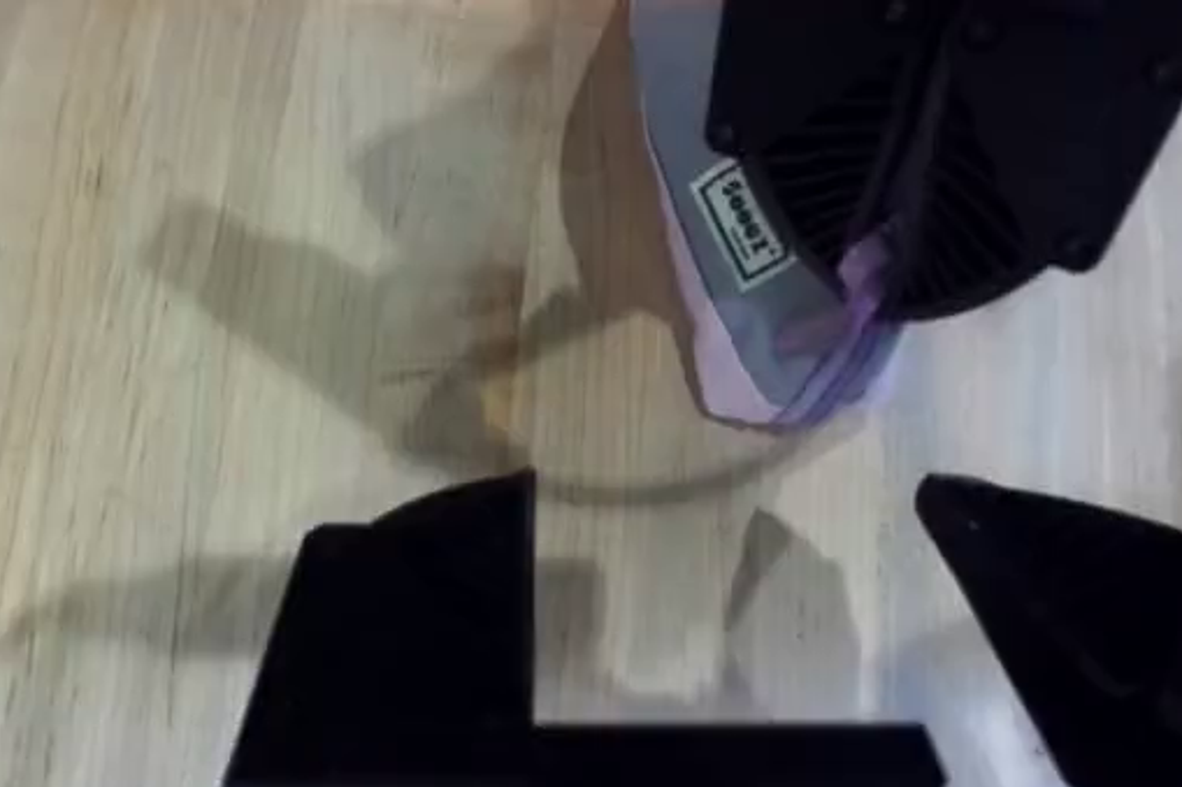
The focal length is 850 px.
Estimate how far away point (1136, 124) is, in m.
0.15
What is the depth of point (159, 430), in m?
0.27
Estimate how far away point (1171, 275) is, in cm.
34.9
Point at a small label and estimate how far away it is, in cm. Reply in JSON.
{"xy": [755, 251], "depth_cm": 26.2}
